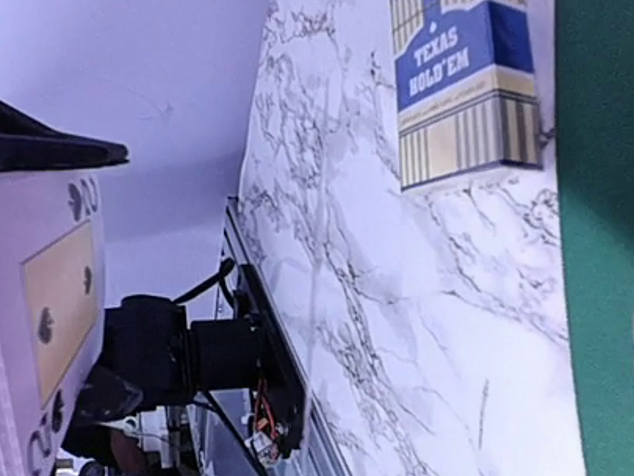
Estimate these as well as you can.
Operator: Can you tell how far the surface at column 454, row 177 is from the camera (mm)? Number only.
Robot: 184
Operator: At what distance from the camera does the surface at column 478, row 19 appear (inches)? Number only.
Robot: 6.7
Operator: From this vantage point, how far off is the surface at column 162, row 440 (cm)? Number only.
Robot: 124.4
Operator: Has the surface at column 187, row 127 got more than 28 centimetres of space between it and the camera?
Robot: yes
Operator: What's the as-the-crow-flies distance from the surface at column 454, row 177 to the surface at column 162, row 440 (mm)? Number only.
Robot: 1259
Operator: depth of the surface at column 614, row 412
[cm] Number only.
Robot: 13.4
